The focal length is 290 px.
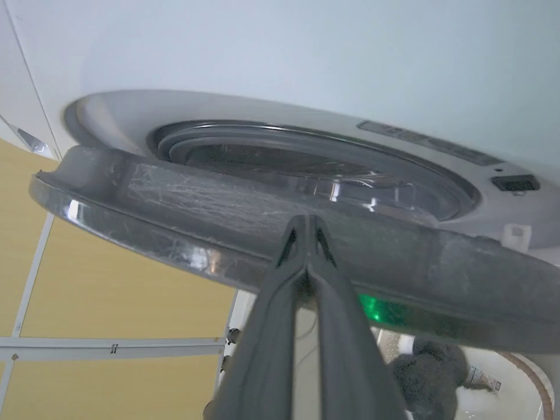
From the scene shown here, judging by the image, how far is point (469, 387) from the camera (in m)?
0.512

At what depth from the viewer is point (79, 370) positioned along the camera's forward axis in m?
0.936

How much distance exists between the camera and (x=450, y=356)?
1.740ft

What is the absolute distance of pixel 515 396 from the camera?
47.6cm

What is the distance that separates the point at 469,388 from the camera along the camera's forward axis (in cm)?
50.9

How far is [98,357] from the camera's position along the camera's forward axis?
951 millimetres

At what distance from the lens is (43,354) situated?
2.904 ft

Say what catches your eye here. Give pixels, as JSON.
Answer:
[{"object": "door", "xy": [209, 205]}]

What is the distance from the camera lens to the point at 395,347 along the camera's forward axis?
57.5cm
